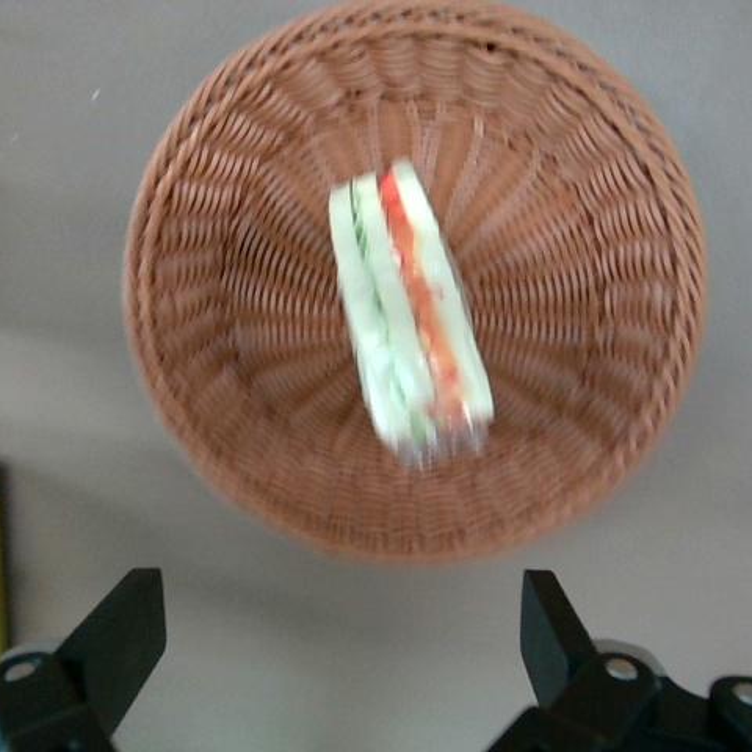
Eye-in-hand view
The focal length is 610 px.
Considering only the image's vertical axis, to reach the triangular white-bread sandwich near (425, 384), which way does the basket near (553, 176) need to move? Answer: down
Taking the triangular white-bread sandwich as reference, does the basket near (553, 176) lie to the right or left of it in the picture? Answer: right
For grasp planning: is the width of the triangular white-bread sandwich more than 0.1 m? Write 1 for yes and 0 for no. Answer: 0
